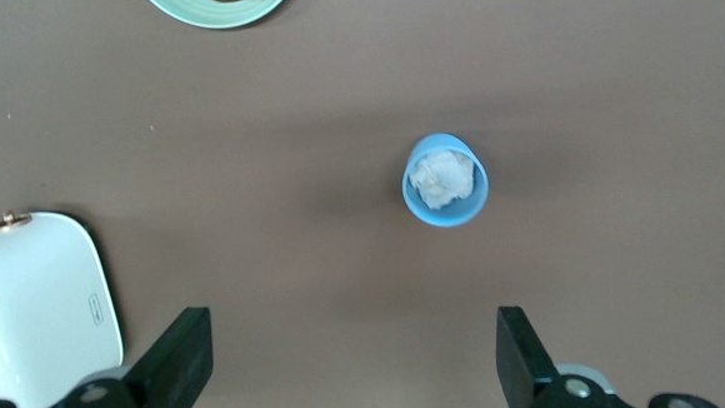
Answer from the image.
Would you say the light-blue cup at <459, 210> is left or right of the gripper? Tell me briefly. Right for the light-blue cup at <459, 210>.
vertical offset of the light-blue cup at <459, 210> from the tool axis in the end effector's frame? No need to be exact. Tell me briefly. It's 0.04 m down in the gripper's frame.
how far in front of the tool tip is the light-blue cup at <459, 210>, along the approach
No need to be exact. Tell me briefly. That'd be 0.32 m.
